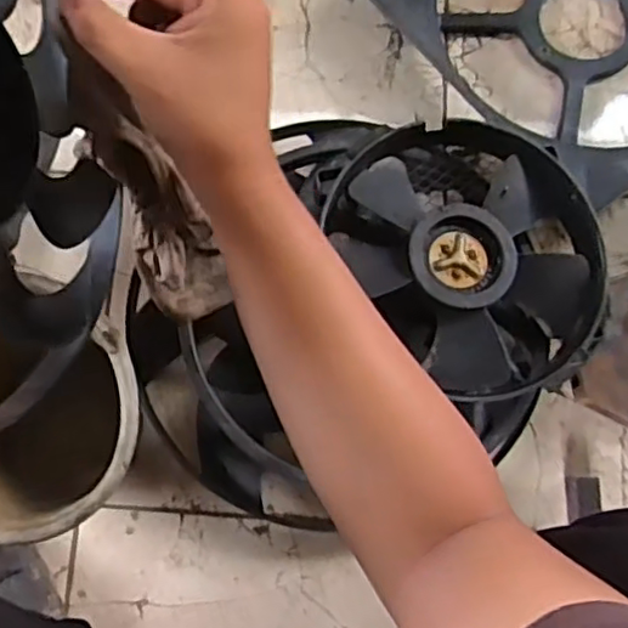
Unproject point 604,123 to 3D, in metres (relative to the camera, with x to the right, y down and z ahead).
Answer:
(0.360, -0.238, 0.922)

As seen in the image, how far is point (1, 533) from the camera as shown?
65.6 cm

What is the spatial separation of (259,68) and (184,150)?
0.192 feet

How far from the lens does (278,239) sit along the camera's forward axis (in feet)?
1.293

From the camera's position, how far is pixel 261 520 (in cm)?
81.4

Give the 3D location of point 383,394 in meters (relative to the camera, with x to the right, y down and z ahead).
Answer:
(0.038, 0.045, 0.415)

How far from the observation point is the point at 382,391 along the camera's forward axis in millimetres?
415

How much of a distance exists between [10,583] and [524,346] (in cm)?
58.8

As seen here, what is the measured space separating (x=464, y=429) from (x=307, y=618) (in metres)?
0.444

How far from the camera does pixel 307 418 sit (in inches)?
16.59

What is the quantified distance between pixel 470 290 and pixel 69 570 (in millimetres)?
530

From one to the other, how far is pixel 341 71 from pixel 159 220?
43.3cm

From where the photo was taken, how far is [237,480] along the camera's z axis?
0.796 meters

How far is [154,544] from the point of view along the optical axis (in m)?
0.812

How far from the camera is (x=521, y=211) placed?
80.8cm

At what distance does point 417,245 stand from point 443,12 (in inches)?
15.25

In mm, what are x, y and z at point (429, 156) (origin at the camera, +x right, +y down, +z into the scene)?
(129, -178, 831)

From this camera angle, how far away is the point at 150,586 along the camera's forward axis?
0.801 metres
